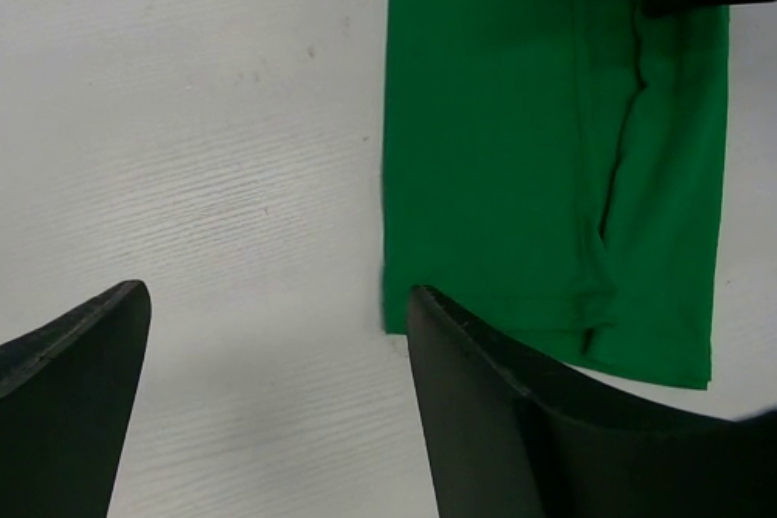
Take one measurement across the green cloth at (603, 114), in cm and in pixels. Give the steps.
True size: about 22.0 cm
Edges: (387, 106), (725, 120)
Apparent size = sqrt((725 - 387)^2 + (120 - 106)^2) = 338 px
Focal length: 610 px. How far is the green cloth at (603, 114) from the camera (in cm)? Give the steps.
Distance from the camera = focal length * true size / apparent size = 610 * 22.0 / 338 = 39.7 cm
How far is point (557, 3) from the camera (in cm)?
38.5
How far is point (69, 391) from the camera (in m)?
0.10
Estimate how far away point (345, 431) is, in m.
0.35
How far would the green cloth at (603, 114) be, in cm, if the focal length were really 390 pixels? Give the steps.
Distance from the camera = focal length * true size / apparent size = 390 * 22.0 / 338 = 25.4 cm
